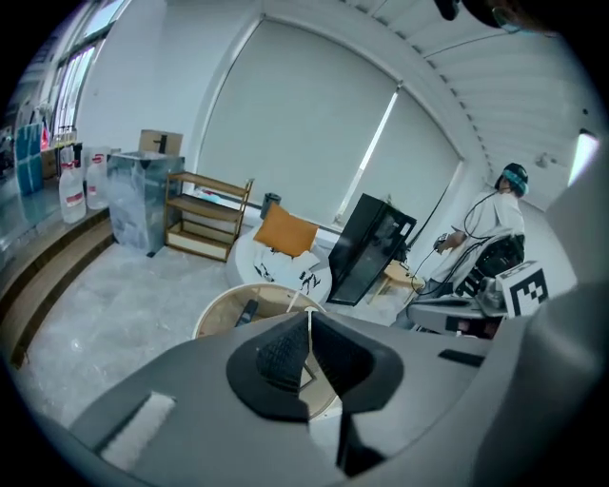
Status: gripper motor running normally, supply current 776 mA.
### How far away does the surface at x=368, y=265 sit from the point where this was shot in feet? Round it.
4 feet

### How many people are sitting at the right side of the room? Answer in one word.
One

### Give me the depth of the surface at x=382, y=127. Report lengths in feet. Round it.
4 feet

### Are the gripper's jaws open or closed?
The jaws look closed, with their tips meeting.

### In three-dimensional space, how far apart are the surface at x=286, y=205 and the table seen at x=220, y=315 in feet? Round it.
4 feet

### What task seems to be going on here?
Someone wearing a headset with cables seems to be operating the robot remotely.

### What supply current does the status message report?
776 mA

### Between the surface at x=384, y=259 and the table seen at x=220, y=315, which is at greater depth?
The surface at x=384, y=259

